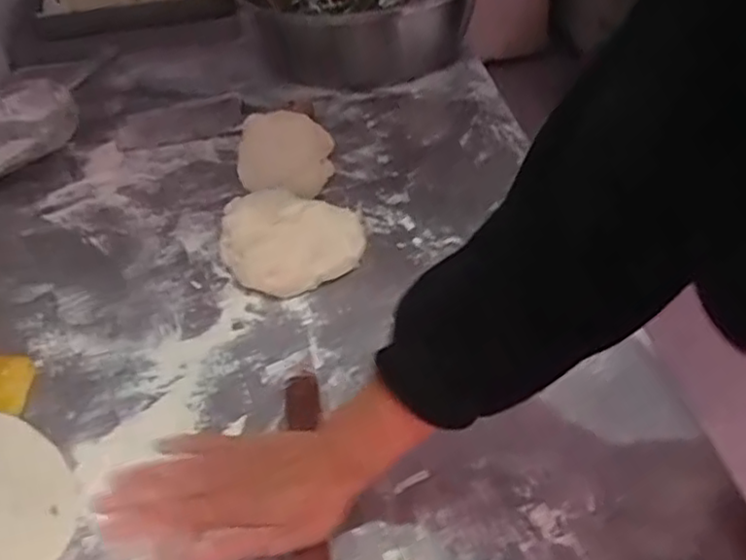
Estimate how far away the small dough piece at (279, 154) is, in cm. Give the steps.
Edge pixels: (237, 149), (333, 149)
Actual size ≈ 12.2 cm
Size in the image = 333 − 237 = 96 px
Focal length ≈ 690 px
Depth = focal length × actual size / size in the image = 690 × 12.2 / 96 = 87.7 cm
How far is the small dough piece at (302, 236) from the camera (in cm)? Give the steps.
Edge pixels: (219, 243), (366, 243)
Actual size ≈ 15.8 cm
Size in the image = 366 − 219 = 147 px
Depth = focal length × actual size / size in the image = 690 × 15.8 / 147 = 74.2 cm
